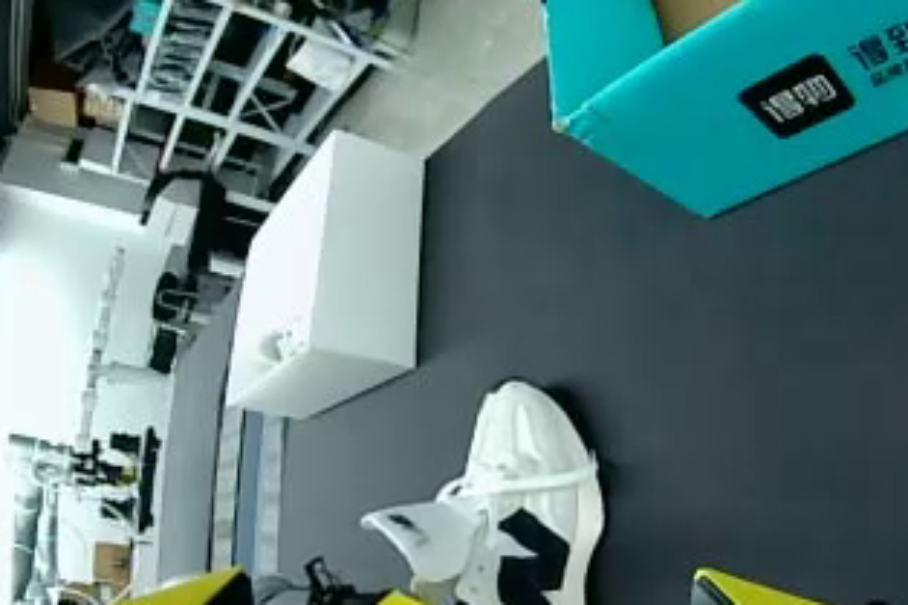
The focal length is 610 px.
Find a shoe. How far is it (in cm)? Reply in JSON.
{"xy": [504, 542], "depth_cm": 42.8}
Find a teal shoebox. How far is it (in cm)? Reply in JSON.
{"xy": [799, 59], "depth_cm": 25.8}
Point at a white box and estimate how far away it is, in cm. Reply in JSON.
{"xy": [331, 267], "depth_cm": 68.5}
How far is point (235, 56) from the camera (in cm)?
363.0
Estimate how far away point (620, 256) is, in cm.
49.5
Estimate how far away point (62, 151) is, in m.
3.911
